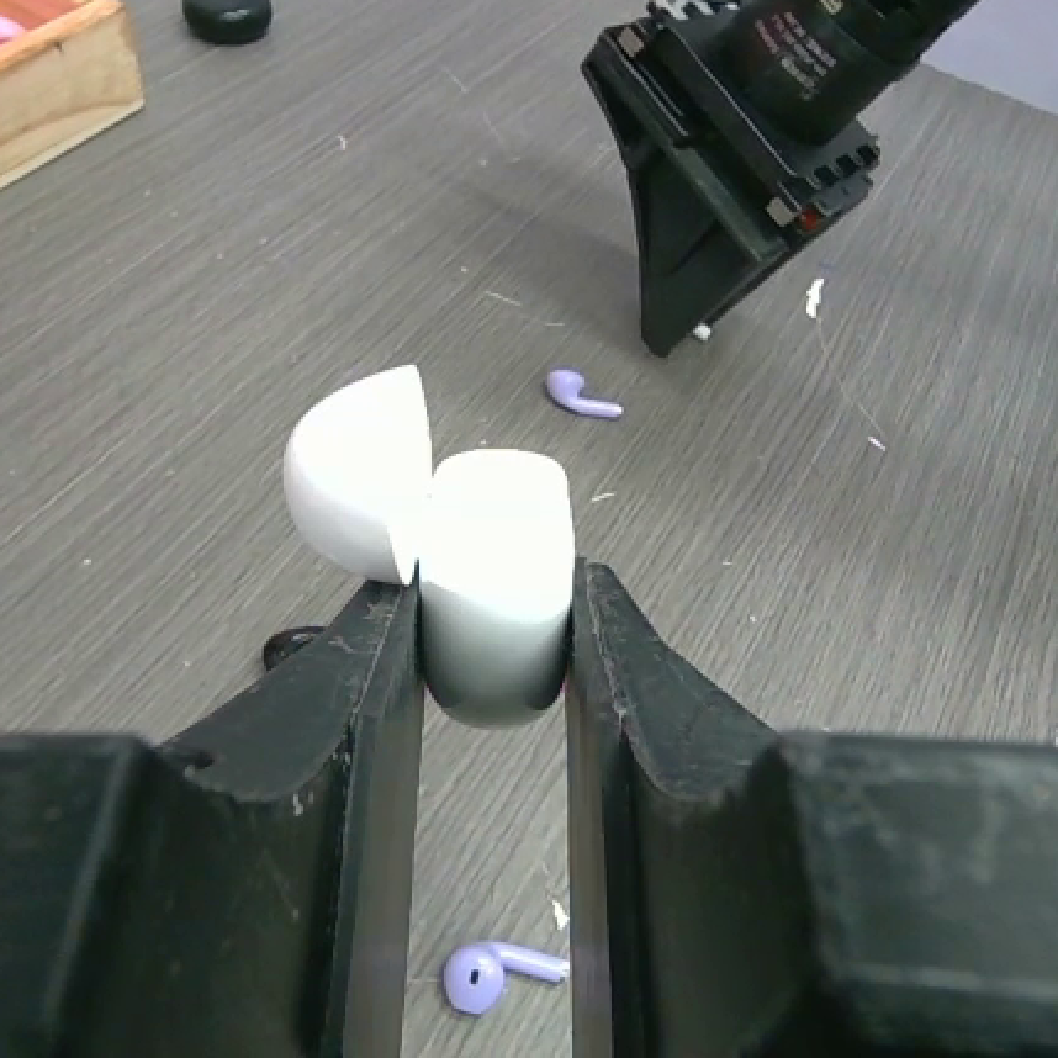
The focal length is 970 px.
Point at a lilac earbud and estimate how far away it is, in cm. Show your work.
Location: (477, 970)
Edge pixels: (447, 991), (540, 952)
Size in pixels = √((540 − 447)² + (991 − 952)²) = 101 px
Actual size ≈ 2.7 cm
Distance = focal length × actual size / size in pixels = 970 × 2.7 / 101 = 25.9 cm
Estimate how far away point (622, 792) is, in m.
0.075
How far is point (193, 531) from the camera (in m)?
0.333
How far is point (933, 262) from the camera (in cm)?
48.7
